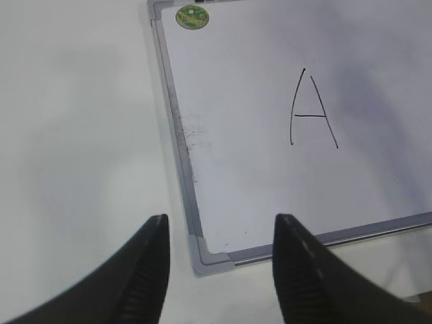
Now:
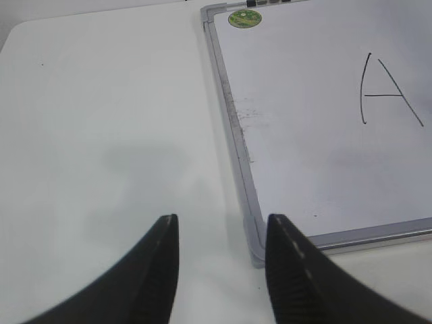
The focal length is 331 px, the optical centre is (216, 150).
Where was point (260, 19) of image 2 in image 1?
[207, 20]
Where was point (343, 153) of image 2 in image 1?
[272, 173]
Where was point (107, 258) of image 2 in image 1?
[69, 277]
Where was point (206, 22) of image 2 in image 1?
[153, 20]
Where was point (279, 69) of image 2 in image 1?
[223, 82]
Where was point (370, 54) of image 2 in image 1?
[304, 70]
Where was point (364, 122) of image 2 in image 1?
[292, 143]
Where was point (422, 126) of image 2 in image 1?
[337, 148]
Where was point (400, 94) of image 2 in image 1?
[324, 114]
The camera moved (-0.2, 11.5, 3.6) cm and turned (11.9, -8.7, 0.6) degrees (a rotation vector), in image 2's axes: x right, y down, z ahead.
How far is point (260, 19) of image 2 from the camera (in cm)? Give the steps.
In image 1: (207, 20)
Lens distortion: small
Corrected for the turn = (207, 20) rotated by (-11.9, 8.7, -0.6) degrees = (256, 94)
Shift in y = 94 - 19 = 75 px
Pixels from centre = 94 - 150 = -56 px
Depth = (focal length * move down - pixels from centre * move ahead) / shift = (331 * 11.5 - (-56) * 3.6) / 75 = (3806.5 - (-201.6)) / 75 = 4008.1 / 75 = 53.4 cm
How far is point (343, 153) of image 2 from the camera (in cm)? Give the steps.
In image 1: (272, 173)
Lens distortion: small
Corrected for the turn = (272, 173) rotated by (-11.9, 8.7, -0.6) degrees = (330, 246)
Shift in y = 246 - 153 = 93 px
Pixels from centre = 246 - 150 = 96 px
Depth = (focal length * move down - pixels from centre * move ahead) / shift = (331 * 11.5 - 96 * 3.6) / 93 = (3806.5 - 345.6) / 93 = 3460.9 / 93 = 37.2 cm
